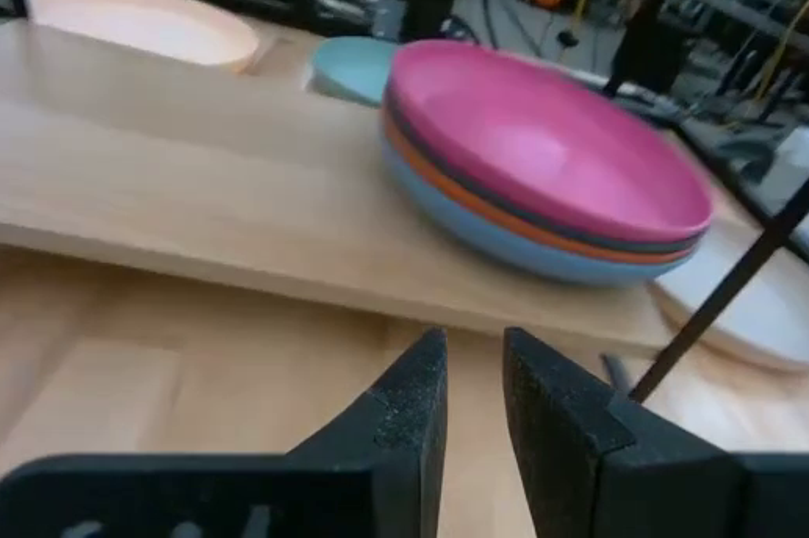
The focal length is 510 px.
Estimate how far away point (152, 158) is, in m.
0.25
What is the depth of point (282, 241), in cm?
22.9
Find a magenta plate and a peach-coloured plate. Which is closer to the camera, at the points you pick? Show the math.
Magenta plate: at (520, 129), depth ≈ 32.3 cm
Peach-coloured plate: at (151, 21), depth ≈ 46.8 cm
Comparison: 32.3 < 46.8
Closer: magenta plate
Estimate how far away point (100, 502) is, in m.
0.03
